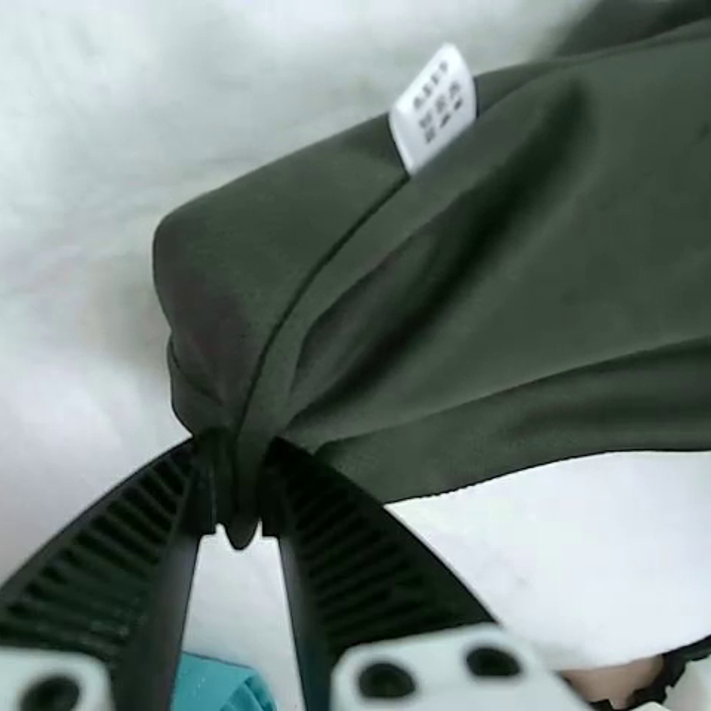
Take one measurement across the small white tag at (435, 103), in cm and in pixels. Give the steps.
True size ≈ 1.9 cm
Opposite edges: (396, 140), (470, 72)
Apparent size = √((470 - 396)² + (140 - 72)²) = 100 px
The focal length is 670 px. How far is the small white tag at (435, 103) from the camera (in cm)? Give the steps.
Depth = focal length · true size / apparent size = 670 · 1.9 / 100 = 12.7 cm
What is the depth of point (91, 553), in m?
0.096
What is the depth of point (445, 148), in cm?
13.8
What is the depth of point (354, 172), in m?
0.137
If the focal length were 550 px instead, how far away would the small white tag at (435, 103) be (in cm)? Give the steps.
Depth = focal length · true size / apparent size = 550 · 1.9 / 100 = 10.4 cm
